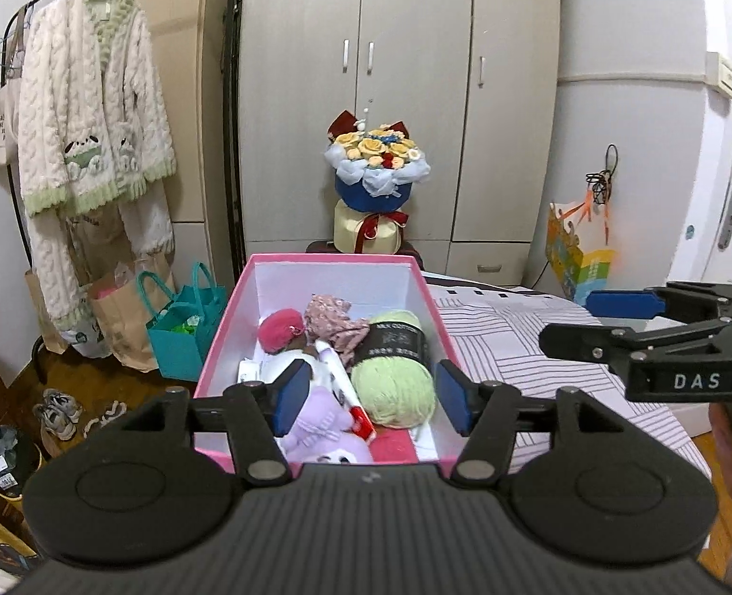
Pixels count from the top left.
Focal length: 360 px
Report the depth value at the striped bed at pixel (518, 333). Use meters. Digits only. 0.513
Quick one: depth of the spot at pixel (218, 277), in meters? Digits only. 1.323
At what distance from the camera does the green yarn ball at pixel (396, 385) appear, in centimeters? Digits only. 31.7
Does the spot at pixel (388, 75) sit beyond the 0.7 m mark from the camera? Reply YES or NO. YES
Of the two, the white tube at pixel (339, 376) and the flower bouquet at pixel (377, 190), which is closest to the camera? white tube
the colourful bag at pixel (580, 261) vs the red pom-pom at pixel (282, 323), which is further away colourful bag
